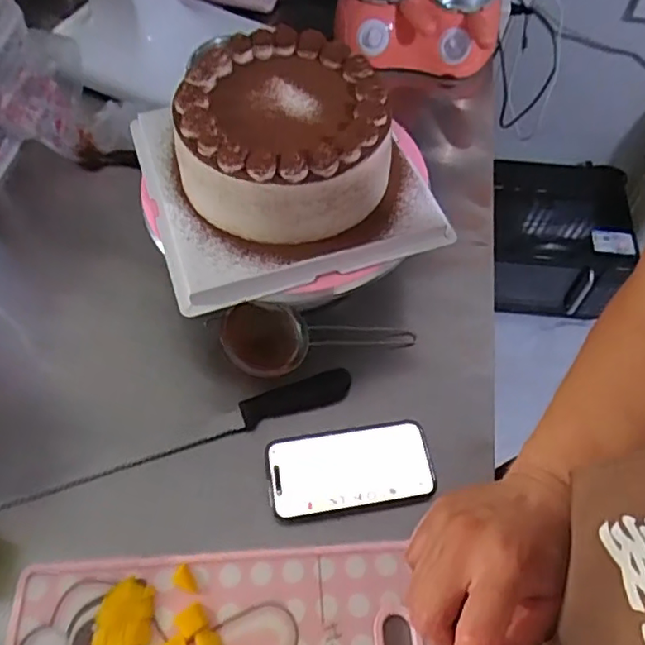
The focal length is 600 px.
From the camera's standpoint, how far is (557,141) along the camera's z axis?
1309 mm

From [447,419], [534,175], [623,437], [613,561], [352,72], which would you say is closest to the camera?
[613,561]

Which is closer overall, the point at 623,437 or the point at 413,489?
the point at 623,437

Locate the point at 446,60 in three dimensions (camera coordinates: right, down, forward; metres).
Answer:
(0.177, -0.372, 0.848)

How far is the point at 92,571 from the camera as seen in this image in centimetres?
52.2

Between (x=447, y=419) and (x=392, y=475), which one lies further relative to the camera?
(x=447, y=419)

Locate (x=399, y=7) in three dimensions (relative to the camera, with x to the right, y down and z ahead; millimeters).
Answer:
(109, -442, 840)

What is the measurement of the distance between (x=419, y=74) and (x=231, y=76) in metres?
0.40

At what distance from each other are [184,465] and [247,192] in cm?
28.0

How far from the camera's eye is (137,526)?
59.7 cm

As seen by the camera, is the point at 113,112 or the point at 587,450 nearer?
the point at 587,450

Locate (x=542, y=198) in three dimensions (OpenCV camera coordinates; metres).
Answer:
(0.525, -0.296, 1.427)

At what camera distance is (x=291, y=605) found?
51.4 cm

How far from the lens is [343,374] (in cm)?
61.5

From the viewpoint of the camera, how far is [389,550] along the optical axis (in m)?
0.54

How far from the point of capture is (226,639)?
49.6 cm

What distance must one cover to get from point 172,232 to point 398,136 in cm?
26.7

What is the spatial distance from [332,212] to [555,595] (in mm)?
347

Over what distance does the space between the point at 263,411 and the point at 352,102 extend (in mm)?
315

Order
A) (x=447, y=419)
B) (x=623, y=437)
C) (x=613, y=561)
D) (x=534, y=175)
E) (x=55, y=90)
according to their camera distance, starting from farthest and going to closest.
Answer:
(x=534, y=175)
(x=55, y=90)
(x=447, y=419)
(x=623, y=437)
(x=613, y=561)

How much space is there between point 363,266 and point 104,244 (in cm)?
51.1

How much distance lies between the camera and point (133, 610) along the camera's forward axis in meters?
0.50

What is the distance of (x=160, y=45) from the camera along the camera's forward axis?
857 mm
